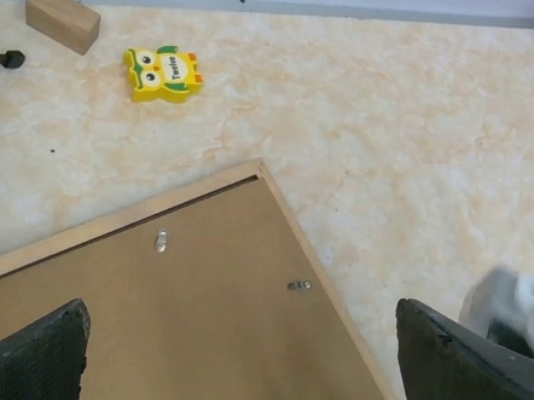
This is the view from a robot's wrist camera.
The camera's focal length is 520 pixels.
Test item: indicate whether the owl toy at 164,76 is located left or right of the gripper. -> left
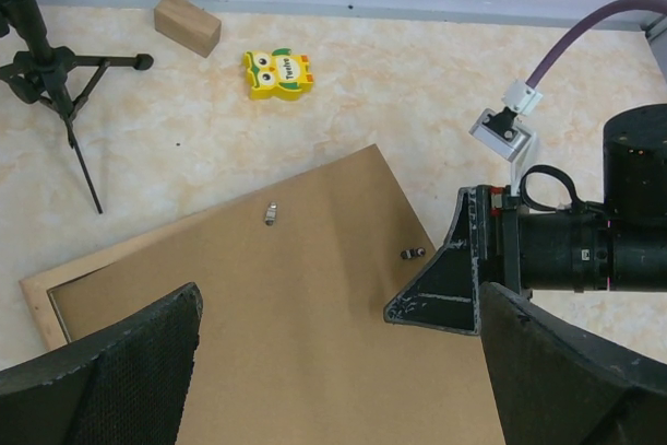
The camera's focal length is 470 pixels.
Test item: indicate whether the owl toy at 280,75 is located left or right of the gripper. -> left
